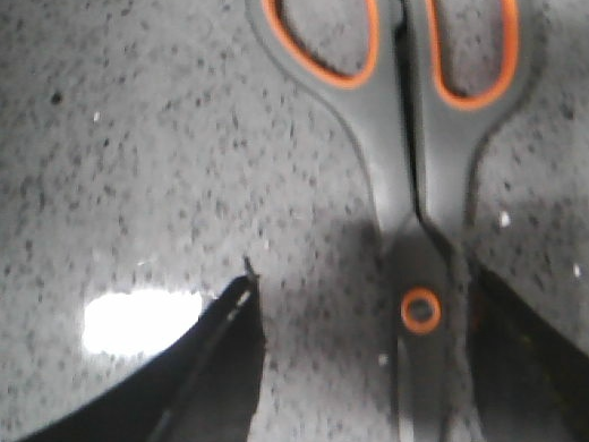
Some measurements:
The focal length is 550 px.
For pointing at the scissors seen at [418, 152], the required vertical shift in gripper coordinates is up.
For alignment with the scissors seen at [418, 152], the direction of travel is right.
